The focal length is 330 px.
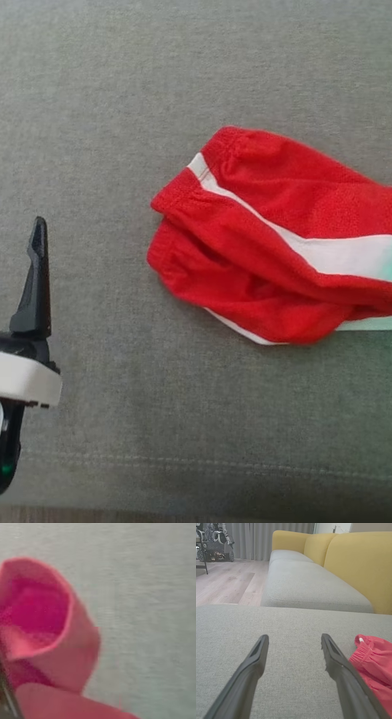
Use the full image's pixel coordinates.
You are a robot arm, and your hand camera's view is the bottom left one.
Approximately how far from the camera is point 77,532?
297 mm

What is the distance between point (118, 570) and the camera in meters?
0.256

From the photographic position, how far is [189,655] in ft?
0.687

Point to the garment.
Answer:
[37, 623]

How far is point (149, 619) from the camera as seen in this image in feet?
0.742

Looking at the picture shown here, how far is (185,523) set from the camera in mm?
280

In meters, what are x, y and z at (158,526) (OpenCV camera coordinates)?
(0.041, -0.070, 0.282)

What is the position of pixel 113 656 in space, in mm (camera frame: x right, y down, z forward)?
(9, 21, 212)

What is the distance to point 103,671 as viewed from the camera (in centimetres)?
20.7

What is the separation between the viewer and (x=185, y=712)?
190 mm

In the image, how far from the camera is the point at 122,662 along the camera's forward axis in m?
0.210
